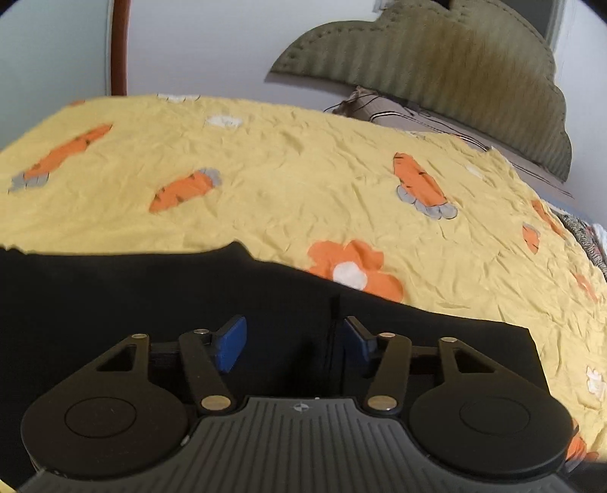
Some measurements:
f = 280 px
- Estimate the camera's range to the striped pillow @ (417, 121). I need it in millimetres. Roughly is fine.
- 866 millimeters
- how far behind the yellow bedspread @ (304, 171), depth-wise, is the olive padded headboard @ (455, 65), in millimetres? Roughly is fine.
- 598 millimeters
- Depth reading at pixel (186, 370), in millimetres? Roughly is fine.
- 76 millimeters
- i need the depth for pixel (430, 120)
I need it in millimetres. Roughly is fine.
- 963 millimeters
- Next: pixel (239, 96) or pixel (314, 134), which is closer to the camera?
- pixel (314, 134)
